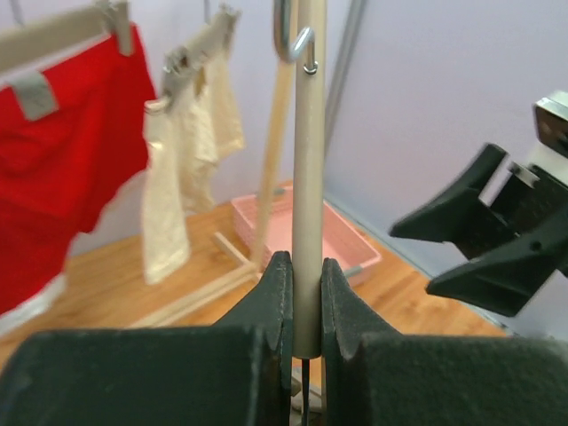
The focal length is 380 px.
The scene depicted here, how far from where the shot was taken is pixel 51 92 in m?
0.37

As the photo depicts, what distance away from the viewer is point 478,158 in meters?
0.33

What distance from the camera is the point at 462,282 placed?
0.27 metres

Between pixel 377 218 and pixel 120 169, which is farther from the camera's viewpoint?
pixel 377 218

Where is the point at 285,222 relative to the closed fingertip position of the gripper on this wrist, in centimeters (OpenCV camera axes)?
(-0.6, 0.3, 81.4)

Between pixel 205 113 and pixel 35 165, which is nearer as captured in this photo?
pixel 35 165

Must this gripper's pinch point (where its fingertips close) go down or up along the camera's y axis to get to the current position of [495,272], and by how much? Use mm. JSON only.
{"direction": "down", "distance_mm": 23}

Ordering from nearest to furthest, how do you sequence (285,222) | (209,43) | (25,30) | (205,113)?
(25,30) < (209,43) < (205,113) < (285,222)

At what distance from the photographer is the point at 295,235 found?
125 millimetres

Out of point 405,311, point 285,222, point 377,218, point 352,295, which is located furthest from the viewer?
point 377,218

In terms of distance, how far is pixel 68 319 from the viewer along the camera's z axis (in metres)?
0.66

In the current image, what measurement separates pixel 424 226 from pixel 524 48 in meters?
0.57

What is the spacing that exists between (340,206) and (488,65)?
543 mm

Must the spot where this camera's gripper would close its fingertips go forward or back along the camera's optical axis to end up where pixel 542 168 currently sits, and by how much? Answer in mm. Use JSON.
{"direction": "forward", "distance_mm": 147}

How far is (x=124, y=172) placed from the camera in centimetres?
47.0

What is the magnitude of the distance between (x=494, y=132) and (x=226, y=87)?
550mm

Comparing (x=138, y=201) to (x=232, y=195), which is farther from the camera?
(x=232, y=195)

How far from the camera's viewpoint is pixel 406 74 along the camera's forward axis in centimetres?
86.8

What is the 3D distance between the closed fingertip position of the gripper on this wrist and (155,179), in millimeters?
277

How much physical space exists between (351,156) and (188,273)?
54.8cm

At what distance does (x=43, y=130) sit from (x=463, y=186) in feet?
1.26

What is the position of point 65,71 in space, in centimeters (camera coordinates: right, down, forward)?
(-20.5, -13.3, 37.6)

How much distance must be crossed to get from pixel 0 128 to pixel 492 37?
793mm

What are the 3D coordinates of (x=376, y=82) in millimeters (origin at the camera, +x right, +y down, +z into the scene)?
(230, -324, 933)

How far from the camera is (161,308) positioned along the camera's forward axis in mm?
708

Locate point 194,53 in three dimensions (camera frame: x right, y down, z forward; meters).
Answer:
(-0.087, -0.156, 0.384)

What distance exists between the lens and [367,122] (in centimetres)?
98.7
